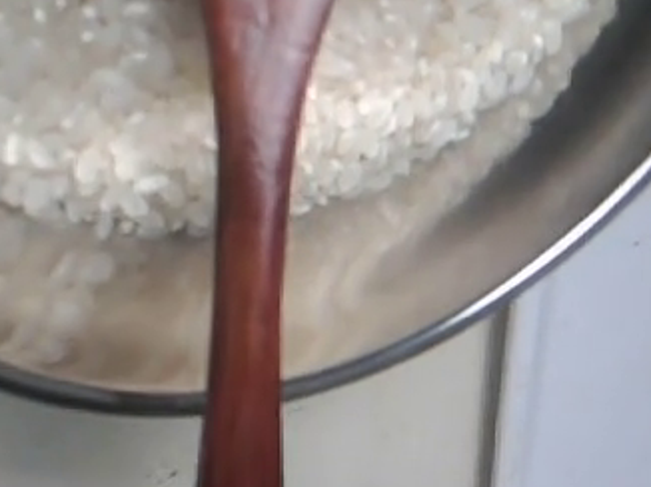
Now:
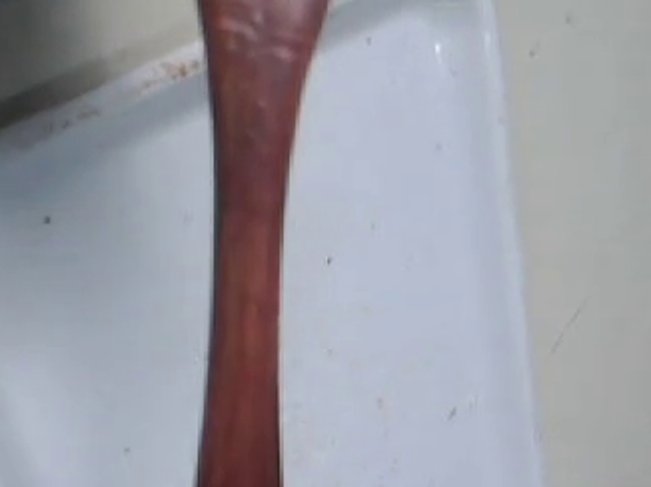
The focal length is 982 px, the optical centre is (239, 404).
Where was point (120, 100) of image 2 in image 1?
out of view
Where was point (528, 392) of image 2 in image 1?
out of view
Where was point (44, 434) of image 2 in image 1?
hidden
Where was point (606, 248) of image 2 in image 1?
out of view
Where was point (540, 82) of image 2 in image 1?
out of view
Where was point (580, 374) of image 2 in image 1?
out of view
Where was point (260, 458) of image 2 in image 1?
moved
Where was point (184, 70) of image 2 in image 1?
out of view
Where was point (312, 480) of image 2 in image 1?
out of view
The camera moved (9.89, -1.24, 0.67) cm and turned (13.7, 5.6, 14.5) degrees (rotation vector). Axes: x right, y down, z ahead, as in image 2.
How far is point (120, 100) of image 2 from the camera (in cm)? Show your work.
Match in image 1: out of view, so can't triangulate
Estimated depth ~ 22.2 cm
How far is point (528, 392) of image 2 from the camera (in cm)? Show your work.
Match in image 1: out of view, so can't triangulate
Estimated depth ~ 35.5 cm
